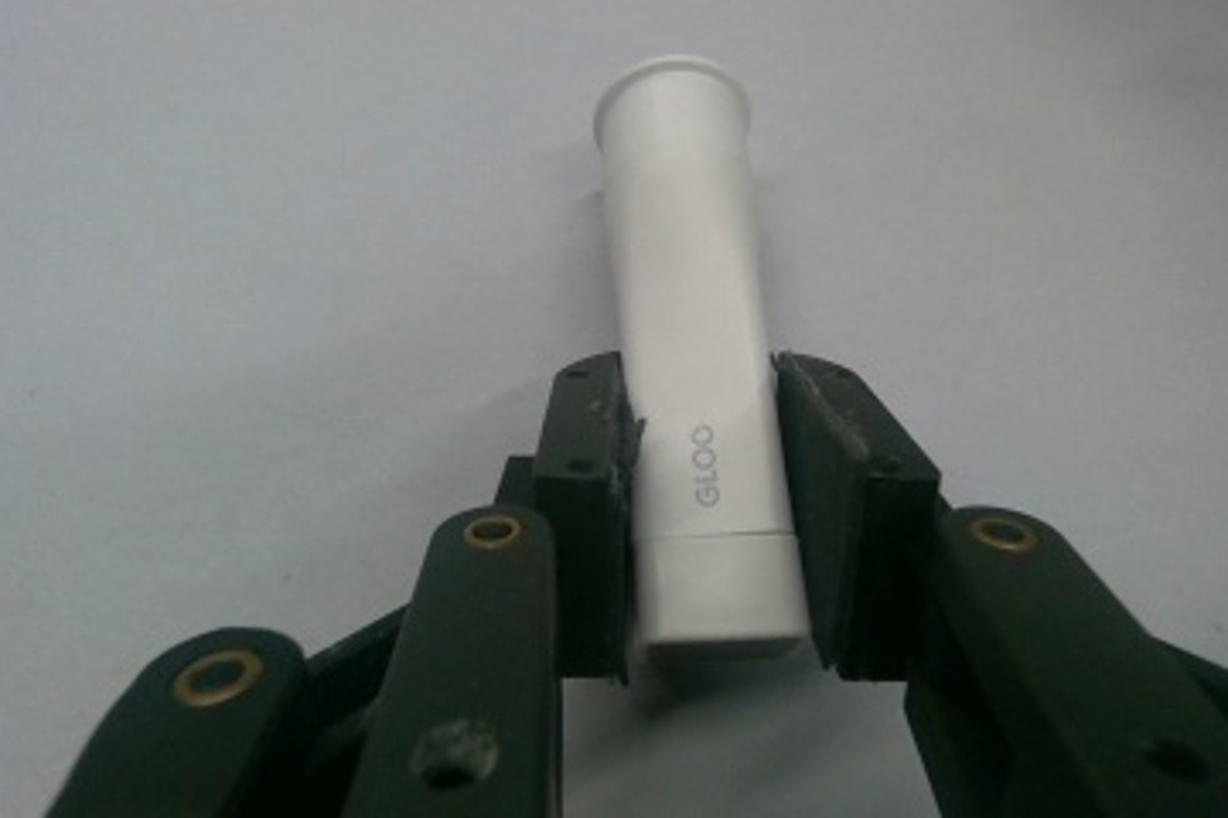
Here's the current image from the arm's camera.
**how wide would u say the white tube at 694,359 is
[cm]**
Somewhere near 1.8 cm.

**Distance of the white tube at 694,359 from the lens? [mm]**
91 mm, roughly.

